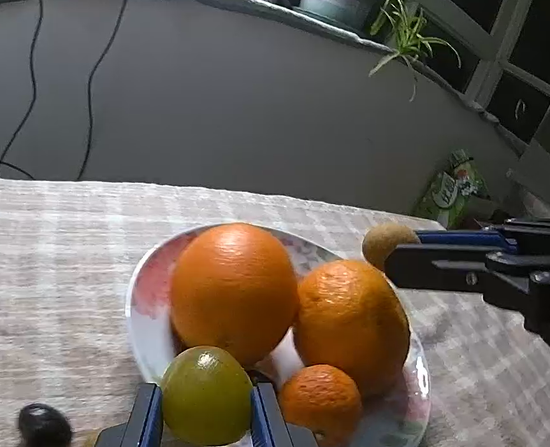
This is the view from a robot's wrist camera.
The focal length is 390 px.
Seen from the camera, the point at (534,283) lies at a depth of 104 millimetres.
Seen from the camera, the point at (113,306) lies at a depth of 204 millimetres.
Seen from the camera, the green fruit at (207,395) lies at a depth of 102 millimetres.
Seen from the camera, the dark fruit at (44,426) lies at a depth of 118 millimetres.
Seen from the camera, the point at (383,35) lies at a depth of 624 millimetres.
Seen from the camera, the point at (310,51) lies at a depth of 616 millimetres.
The point at (490,174) sits 1041 millimetres from the camera.
For the point at (65,100) versus the point at (349,37), the deeper object is the point at (349,37).
